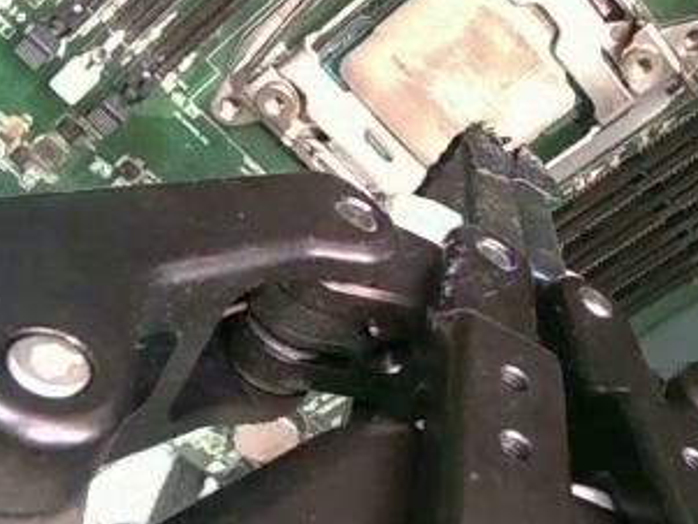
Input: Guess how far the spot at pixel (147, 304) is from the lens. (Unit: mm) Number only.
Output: 85
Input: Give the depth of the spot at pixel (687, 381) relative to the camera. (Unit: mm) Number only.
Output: 113
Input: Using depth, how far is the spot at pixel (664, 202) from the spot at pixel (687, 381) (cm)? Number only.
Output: 12
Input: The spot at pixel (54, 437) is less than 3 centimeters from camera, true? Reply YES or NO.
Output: NO
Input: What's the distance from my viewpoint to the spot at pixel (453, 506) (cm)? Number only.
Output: 7
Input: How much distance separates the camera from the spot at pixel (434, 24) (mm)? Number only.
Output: 198
